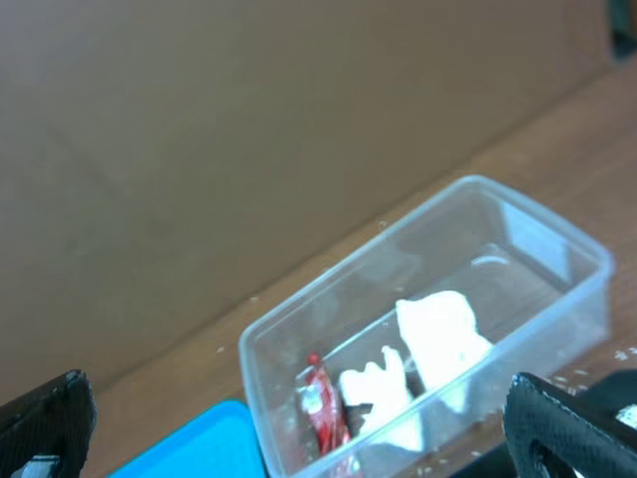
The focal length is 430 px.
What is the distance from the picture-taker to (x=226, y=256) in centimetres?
63.7

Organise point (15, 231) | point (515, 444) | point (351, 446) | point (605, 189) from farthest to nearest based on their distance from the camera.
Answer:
point (15, 231) > point (605, 189) > point (351, 446) > point (515, 444)

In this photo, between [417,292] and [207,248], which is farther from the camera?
[207,248]

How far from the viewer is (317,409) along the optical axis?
45.8 centimetres

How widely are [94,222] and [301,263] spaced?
30.2 centimetres

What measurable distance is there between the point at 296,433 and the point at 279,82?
40.2 centimetres

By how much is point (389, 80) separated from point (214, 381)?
1.534 feet

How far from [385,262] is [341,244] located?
0.180 metres

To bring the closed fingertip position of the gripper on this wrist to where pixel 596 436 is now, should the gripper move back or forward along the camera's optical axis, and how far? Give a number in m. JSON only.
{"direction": "back", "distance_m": 0.026}

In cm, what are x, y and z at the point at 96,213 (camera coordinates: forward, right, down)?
(54.6, -29.0, -3.4)

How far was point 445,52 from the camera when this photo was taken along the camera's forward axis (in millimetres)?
557

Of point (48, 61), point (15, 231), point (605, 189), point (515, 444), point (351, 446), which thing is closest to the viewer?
point (515, 444)

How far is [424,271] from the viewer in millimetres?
510

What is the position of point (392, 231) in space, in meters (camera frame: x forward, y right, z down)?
(0.467, 0.078, -0.008)

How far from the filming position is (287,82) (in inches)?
20.67

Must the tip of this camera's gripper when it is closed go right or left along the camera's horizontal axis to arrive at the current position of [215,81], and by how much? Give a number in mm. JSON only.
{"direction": "left", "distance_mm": 117}

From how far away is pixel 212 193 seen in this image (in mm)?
576

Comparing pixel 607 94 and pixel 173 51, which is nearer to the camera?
pixel 173 51

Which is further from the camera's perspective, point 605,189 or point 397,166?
point 397,166

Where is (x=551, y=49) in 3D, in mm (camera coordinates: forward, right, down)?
(596, 316, -257)

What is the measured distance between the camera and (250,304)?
67.3cm

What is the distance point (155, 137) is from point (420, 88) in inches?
13.63

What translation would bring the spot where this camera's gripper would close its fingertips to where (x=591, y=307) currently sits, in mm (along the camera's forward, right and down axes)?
(248, 216, 19)

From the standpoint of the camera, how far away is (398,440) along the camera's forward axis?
0.354 meters

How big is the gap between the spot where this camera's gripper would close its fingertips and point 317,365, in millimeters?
398

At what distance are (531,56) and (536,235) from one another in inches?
12.30

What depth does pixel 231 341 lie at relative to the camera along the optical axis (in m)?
0.632
